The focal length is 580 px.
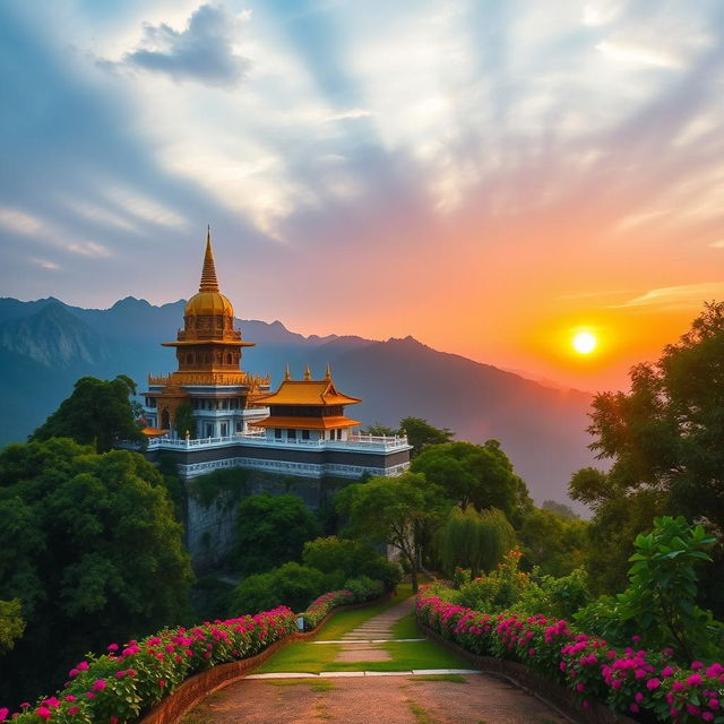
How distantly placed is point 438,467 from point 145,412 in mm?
21800

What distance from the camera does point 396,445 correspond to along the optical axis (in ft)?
104

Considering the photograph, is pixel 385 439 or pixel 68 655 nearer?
pixel 68 655

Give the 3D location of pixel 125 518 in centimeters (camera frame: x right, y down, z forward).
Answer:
(-850, 562, 2084)

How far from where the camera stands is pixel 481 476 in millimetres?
30656

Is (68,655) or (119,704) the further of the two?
(68,655)

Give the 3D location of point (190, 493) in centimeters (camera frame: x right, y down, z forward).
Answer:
(-949, 730, 3219)

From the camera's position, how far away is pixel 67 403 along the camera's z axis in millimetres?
32781

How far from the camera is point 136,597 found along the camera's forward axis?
66.5 feet

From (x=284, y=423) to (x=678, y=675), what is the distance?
29112mm

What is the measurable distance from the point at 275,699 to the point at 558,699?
3766mm

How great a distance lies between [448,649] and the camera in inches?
510

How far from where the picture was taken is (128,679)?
6430 mm

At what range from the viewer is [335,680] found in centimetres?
904

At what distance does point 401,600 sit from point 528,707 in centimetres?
1647

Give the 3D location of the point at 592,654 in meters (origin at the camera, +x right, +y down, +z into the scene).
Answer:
(2.60, 3.31, 6.57)

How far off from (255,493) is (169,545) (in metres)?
12.4

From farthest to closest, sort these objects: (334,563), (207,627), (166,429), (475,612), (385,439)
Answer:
1. (166,429)
2. (385,439)
3. (334,563)
4. (475,612)
5. (207,627)

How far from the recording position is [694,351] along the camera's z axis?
13.2 meters

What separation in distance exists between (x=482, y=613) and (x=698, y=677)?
708cm

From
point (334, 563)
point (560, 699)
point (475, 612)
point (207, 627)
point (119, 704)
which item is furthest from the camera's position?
point (334, 563)

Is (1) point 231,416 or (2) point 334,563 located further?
(1) point 231,416

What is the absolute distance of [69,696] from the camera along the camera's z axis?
6.29m
